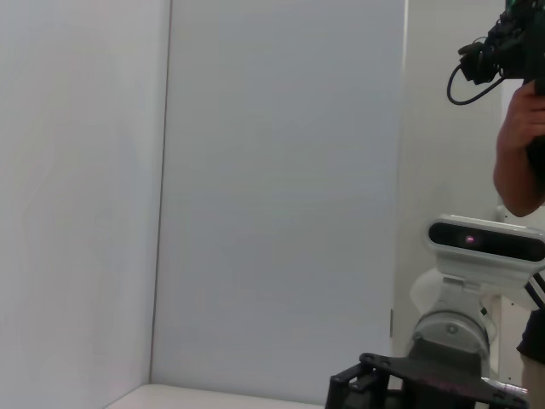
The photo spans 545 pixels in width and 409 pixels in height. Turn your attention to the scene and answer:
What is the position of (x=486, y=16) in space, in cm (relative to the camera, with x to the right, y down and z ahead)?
(63.9, -55.4, 152.3)

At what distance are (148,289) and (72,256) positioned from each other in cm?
20.7

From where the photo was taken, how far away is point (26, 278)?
571 mm

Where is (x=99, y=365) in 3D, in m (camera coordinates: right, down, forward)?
(-0.228, 0.216, 0.713)

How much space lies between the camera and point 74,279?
655 mm

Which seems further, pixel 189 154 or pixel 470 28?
pixel 470 28

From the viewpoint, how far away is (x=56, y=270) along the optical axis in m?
0.620

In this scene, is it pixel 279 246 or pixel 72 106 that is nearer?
pixel 72 106

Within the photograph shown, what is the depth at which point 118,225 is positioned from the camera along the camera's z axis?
0.749 meters

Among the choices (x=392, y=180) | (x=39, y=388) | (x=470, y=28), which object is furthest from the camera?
(x=470, y=28)

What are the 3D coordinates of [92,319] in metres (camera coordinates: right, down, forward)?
(-0.232, 0.151, 0.695)

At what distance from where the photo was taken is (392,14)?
2.545 feet

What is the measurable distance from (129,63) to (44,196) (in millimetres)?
255

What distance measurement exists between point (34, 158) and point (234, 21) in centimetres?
41.0

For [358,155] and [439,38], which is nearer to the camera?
[358,155]

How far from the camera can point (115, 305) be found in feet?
2.456

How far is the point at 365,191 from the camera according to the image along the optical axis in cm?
78.6

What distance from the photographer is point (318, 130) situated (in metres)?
0.804

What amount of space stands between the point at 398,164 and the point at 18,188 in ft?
1.683

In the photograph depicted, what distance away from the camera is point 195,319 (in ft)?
2.818

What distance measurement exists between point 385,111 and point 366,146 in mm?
58

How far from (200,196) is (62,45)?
32.7cm

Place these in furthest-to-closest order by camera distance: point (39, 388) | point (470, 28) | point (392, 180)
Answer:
point (470, 28), point (392, 180), point (39, 388)
